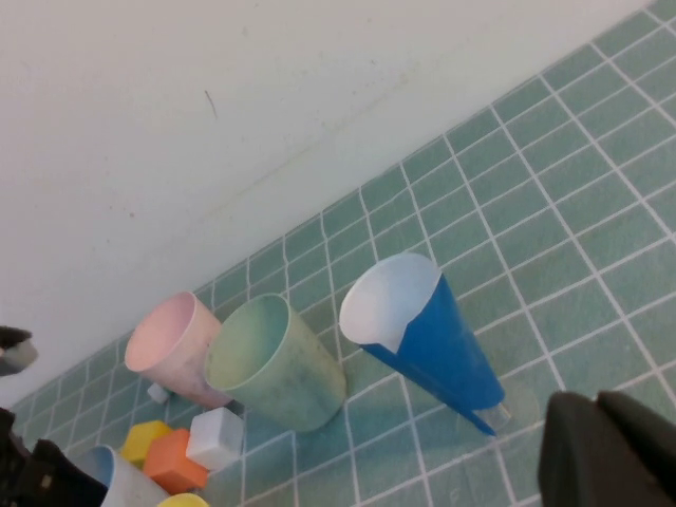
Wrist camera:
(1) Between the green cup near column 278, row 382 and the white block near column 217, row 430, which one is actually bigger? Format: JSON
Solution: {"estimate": "green cup"}
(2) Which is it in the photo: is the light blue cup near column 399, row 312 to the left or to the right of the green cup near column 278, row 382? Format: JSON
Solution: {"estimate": "right"}
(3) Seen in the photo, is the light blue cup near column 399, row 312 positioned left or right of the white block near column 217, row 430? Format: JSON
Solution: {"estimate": "right"}
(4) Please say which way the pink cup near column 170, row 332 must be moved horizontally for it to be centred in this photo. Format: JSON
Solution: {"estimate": "right"}
